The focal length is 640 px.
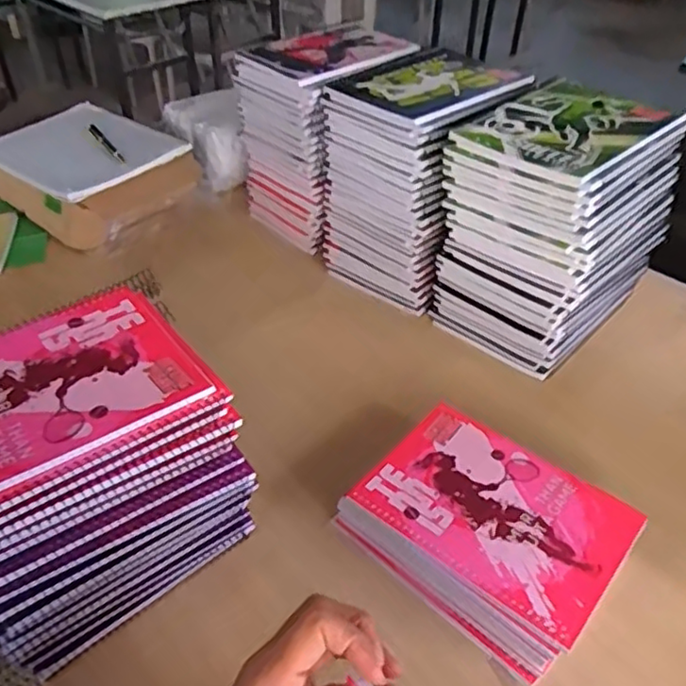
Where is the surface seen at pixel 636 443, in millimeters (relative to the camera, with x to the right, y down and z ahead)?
(305, 105, 677)

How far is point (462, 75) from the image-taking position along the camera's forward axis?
2.619 feet

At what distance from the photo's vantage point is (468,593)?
0.47 metres

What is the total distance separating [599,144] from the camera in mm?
628

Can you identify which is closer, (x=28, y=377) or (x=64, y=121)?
(x=28, y=377)

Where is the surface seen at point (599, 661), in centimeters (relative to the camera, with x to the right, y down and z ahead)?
(19.4, 24.2, 48.3)

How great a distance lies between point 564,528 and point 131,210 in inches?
29.06

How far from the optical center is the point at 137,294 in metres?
0.52

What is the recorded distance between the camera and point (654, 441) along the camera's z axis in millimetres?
680

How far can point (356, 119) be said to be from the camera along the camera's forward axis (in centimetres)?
76.6

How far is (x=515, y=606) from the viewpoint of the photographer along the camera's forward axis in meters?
0.46

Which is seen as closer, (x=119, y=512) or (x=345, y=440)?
(x=119, y=512)

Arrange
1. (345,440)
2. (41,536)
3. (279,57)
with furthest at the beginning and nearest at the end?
(279,57), (345,440), (41,536)

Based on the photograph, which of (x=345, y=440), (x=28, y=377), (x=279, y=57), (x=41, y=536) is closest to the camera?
(x=41, y=536)

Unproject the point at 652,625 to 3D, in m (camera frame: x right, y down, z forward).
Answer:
(0.245, 0.224, 0.509)

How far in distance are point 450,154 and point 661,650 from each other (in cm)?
48.2

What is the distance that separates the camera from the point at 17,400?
1.393 feet

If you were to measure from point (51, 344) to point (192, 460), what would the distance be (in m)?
0.14

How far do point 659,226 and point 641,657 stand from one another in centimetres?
46.9

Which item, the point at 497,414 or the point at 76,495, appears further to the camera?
the point at 497,414

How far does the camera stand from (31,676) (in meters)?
0.44

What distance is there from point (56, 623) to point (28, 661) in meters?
0.04

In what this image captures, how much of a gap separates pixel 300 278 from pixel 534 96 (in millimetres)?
360
